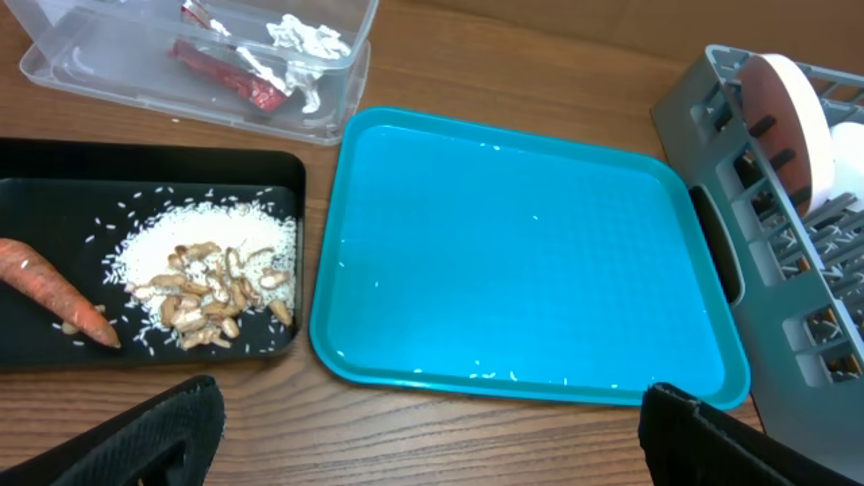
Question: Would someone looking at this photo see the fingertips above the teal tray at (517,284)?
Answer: No.

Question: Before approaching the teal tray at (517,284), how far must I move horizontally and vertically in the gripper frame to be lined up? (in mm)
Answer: Right by 82mm, then down by 151mm.

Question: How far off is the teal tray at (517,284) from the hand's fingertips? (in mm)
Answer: Approximately 343mm.

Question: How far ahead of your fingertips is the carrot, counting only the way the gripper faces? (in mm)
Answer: Approximately 195mm.

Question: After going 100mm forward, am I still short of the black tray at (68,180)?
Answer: Yes.

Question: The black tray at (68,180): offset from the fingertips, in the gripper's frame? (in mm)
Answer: Left by 318mm, then down by 44mm, then forward by 292mm.

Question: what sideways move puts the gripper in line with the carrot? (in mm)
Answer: Left by 285mm.

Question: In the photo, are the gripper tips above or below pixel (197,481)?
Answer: Above.

